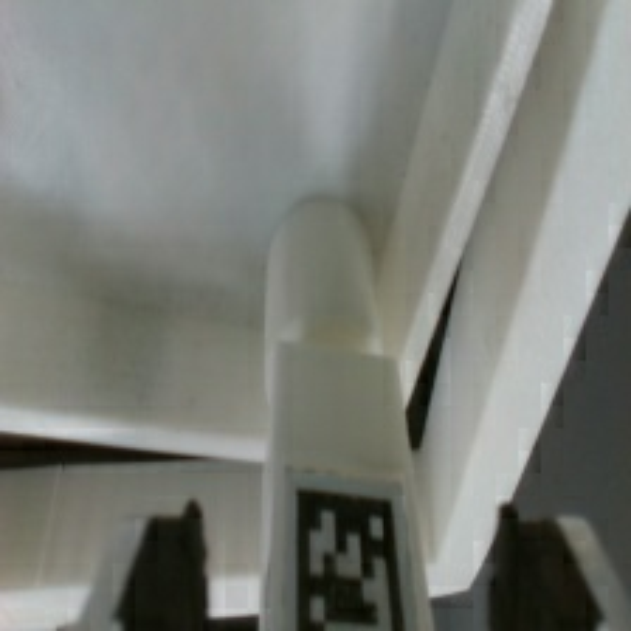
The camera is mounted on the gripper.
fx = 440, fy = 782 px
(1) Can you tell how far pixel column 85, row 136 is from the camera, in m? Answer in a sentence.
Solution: From the viewpoint of this photo, pixel column 85, row 136 is 0.12 m away.
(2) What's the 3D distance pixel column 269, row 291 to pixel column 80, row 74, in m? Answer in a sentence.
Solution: Pixel column 269, row 291 and pixel column 80, row 74 are 0.06 m apart.
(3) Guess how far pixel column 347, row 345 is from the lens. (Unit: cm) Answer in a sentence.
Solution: Seen from the camera, pixel column 347, row 345 lies at a depth of 11 cm.
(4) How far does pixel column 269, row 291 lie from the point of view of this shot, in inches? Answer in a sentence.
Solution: Pixel column 269, row 291 appears at a camera distance of 5 in.
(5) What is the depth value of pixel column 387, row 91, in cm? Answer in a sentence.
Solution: In camera coordinates, pixel column 387, row 91 has a depth of 12 cm.
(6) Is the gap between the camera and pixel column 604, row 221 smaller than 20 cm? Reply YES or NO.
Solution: YES
